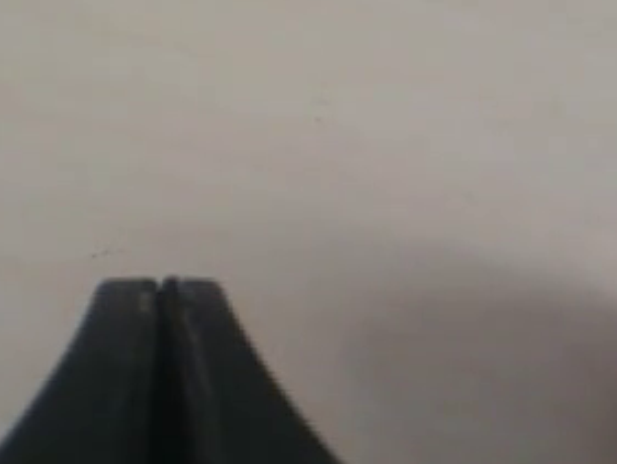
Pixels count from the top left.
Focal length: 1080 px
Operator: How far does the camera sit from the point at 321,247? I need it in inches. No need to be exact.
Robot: approximately 16in
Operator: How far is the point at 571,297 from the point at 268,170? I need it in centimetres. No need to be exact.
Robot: approximately 12cm
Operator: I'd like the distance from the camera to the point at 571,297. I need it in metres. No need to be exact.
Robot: approximately 0.44m
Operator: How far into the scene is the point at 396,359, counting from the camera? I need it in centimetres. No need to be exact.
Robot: approximately 39cm
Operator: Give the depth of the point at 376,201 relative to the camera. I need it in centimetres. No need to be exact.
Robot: approximately 45cm
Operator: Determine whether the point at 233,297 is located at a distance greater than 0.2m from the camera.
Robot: yes
